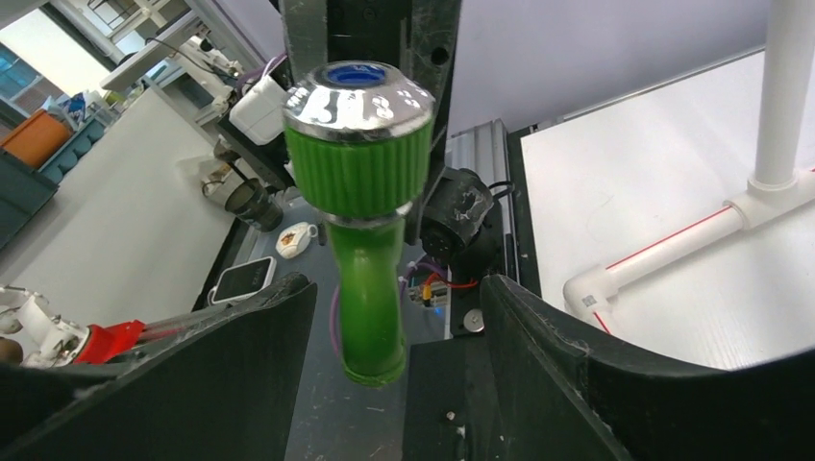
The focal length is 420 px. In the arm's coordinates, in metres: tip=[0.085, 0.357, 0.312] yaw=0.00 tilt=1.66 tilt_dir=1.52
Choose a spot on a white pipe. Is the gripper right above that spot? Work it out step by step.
White pipe: at (790, 29)
Where the gripper would land: below the picture
Error right in the picture ≈ 0.230 m
Error up in the picture ≈ 0.188 m
Picture right, in the arm's axes = (cos(yaw), sin(yaw)) = (cos(0.00), sin(0.00)) = (1.000, 0.000)
Picture up, in the arm's axes = (-sin(yaw), cos(yaw)) = (0.000, 1.000)
Move = error right · picture right + error up · picture up = 0.230 · (1.000, 0.000) + 0.188 · (0.000, 1.000) = (0.230, 0.188) m
Target = tip + move = (0.085, 0.357) + (0.230, 0.188) = (0.315, 0.545) m
Distance to move = √(0.230² + 0.188²) = 0.297 m
Lined up (within 0.02 m)? 0.297 ≥ 0.02, so no
